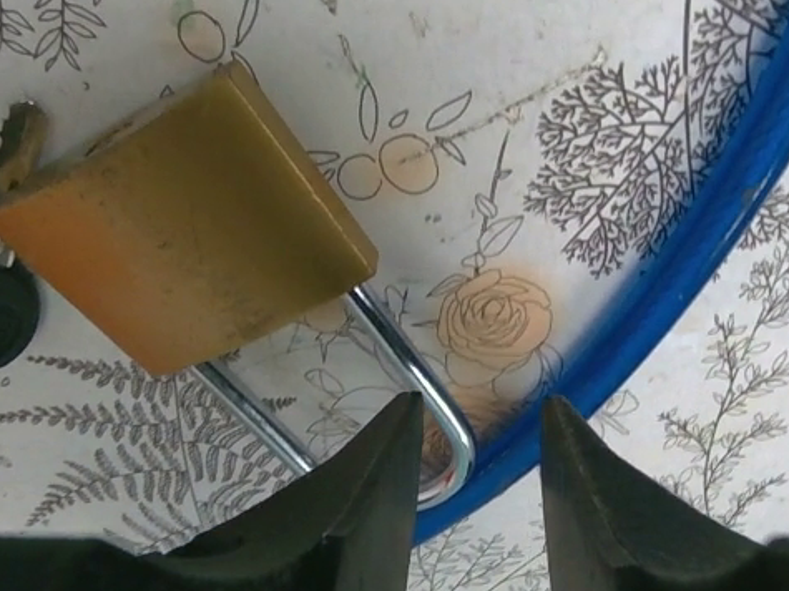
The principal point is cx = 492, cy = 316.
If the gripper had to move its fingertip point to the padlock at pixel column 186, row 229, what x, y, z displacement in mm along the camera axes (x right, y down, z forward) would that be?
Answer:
(-52, -34, -24)
